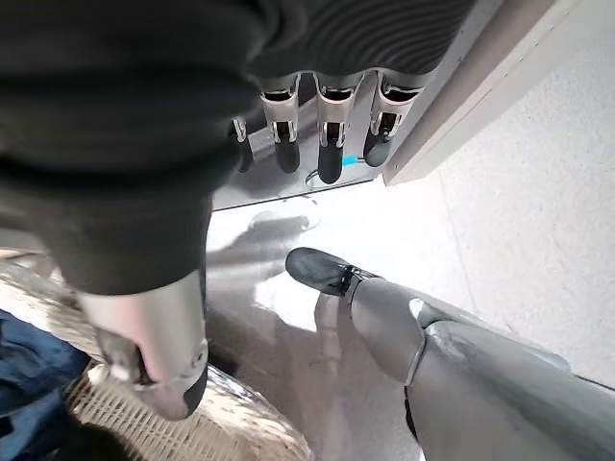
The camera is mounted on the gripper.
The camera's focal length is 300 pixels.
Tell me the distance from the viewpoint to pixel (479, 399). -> Estimated at 159 millimetres.
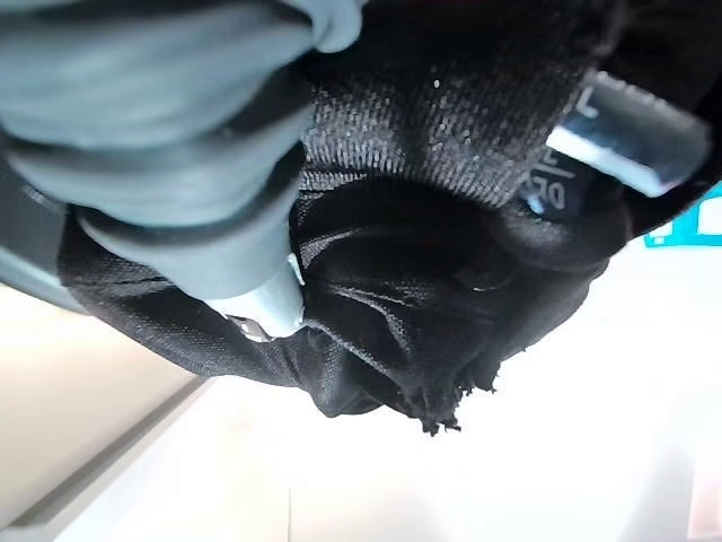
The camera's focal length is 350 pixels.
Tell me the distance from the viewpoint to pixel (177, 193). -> Estimated at 70 millimetres.
